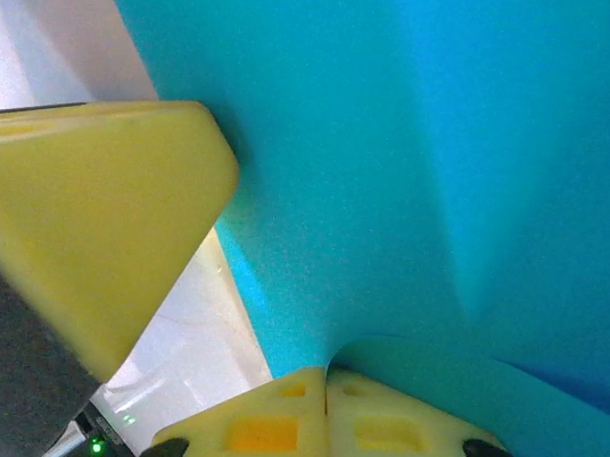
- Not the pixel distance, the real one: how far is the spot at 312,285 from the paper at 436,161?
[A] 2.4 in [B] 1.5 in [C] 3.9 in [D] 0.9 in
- B
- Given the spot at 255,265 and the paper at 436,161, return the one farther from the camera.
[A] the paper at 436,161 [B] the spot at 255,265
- B
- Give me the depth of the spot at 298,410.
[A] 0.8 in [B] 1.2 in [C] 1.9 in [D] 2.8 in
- D
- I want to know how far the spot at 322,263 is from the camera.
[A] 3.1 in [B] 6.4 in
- A
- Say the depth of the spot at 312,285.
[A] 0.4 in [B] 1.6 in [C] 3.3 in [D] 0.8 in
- C
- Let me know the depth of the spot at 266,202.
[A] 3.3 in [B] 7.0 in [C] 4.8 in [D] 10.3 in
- A
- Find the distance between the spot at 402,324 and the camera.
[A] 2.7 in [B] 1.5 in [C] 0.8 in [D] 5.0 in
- A
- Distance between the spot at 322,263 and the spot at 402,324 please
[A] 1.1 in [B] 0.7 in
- B
